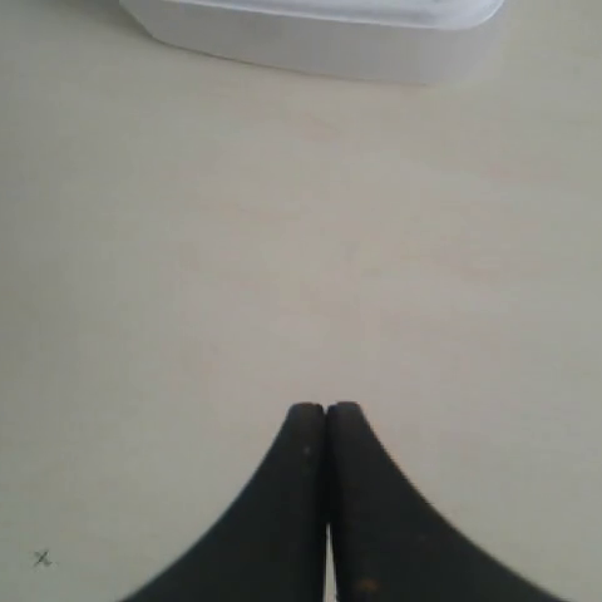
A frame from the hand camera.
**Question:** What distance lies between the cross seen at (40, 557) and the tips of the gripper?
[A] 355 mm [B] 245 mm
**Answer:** B

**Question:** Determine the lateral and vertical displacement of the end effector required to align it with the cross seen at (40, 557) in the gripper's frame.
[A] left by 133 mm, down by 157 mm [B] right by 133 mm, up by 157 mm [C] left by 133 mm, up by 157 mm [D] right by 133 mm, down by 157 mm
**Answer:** A

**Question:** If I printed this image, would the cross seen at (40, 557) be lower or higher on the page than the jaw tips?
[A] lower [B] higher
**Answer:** A

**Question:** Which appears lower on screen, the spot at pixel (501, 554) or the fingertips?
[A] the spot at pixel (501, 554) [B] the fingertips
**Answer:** A

